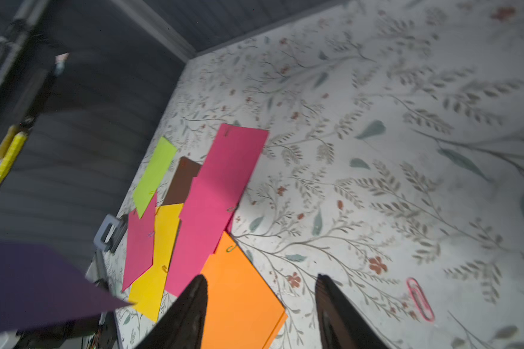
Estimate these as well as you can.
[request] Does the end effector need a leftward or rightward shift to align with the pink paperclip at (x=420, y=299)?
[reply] Pretty sure it's right.
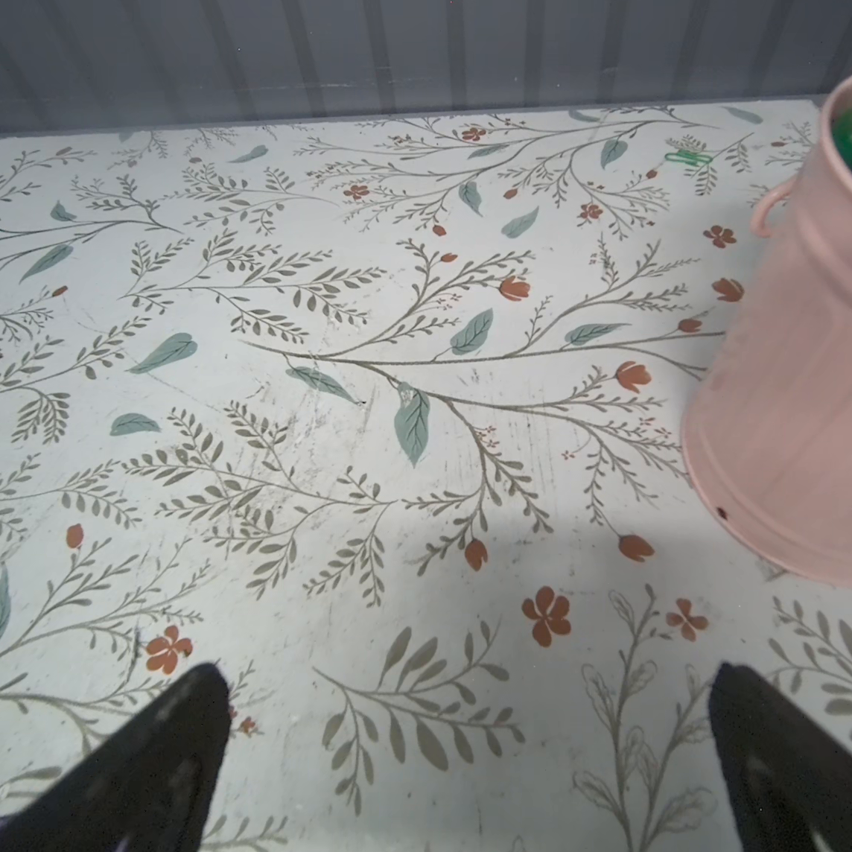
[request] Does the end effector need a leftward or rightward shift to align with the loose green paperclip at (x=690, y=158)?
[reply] Pretty sure it's right.
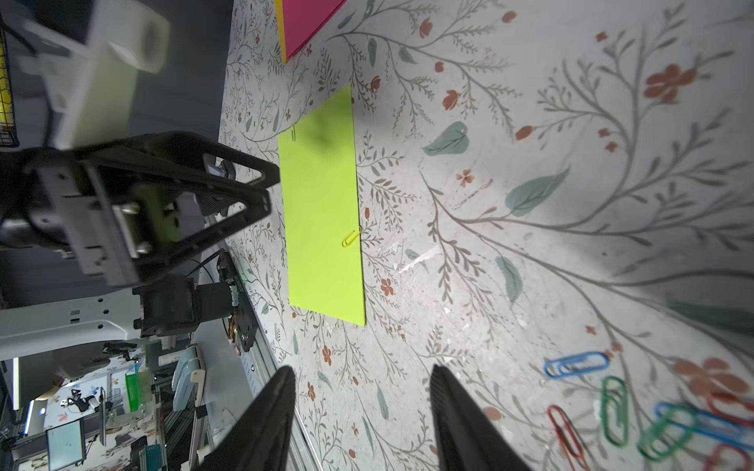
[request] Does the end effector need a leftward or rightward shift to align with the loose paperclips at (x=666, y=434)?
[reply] Pretty sure it's right.
